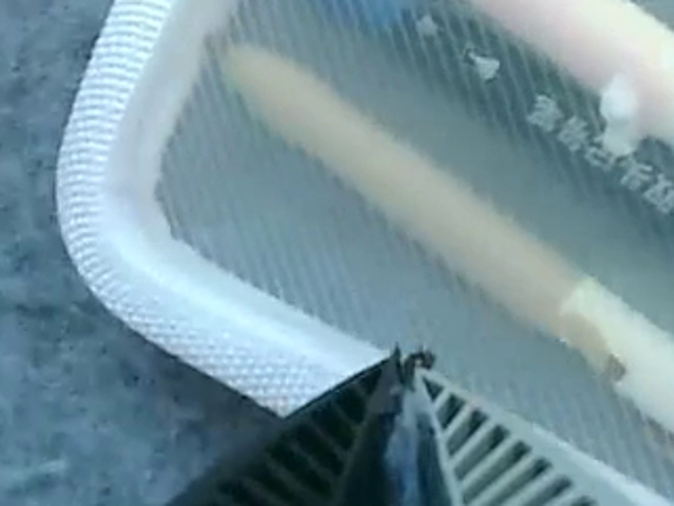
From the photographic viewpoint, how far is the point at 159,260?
0.15 meters

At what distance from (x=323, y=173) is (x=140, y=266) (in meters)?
0.03

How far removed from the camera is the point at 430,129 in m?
0.14

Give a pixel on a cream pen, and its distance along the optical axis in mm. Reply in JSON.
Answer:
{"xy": [601, 334], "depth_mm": 133}

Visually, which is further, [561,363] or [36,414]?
[36,414]

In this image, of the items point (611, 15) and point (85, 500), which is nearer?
point (611, 15)

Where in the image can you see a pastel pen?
(601,85)

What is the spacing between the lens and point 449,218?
141mm

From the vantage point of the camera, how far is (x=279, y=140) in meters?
0.15

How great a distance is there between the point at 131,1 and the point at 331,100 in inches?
1.39

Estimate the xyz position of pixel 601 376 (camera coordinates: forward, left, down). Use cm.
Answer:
(13.3, -3.8, 1.8)

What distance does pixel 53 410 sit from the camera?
0.16m

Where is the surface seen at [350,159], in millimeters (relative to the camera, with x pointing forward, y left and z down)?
(145, -2, -14)

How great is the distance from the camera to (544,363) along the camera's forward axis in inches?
5.35

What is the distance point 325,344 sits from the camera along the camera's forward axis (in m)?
0.14

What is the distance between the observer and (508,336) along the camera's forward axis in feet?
0.45

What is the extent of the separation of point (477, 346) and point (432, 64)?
0.04 m

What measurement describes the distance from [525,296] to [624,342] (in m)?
0.01
